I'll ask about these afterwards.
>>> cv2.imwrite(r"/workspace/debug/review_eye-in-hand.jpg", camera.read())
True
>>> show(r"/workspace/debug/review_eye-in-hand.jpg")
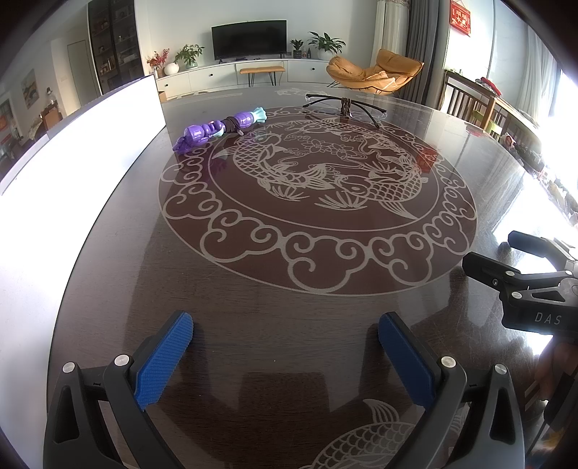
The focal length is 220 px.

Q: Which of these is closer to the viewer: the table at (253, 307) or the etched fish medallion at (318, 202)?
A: The table
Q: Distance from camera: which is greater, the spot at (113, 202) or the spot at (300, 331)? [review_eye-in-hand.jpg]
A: The spot at (113, 202)
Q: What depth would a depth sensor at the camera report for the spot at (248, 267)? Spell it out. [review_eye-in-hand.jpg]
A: Fourteen centimetres
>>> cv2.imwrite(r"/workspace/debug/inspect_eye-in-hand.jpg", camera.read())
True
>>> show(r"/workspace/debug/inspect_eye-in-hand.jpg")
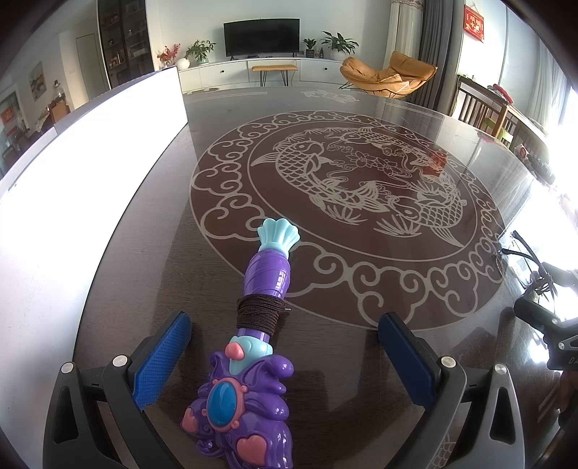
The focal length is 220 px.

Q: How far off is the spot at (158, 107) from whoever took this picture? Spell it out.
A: Twenty centimetres
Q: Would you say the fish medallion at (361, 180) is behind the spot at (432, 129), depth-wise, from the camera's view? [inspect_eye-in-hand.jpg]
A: No
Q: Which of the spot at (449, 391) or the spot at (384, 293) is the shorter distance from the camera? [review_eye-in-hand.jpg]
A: The spot at (449, 391)
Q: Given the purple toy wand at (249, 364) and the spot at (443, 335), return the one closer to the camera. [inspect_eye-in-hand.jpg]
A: The purple toy wand at (249, 364)
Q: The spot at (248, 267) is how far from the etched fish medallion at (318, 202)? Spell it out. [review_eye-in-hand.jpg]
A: Eight centimetres
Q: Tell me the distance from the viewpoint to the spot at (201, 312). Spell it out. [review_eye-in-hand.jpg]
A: Twelve centimetres
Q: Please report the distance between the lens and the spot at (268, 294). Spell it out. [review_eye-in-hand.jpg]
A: Thirteen centimetres
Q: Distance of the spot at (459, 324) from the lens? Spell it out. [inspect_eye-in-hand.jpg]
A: Eleven centimetres
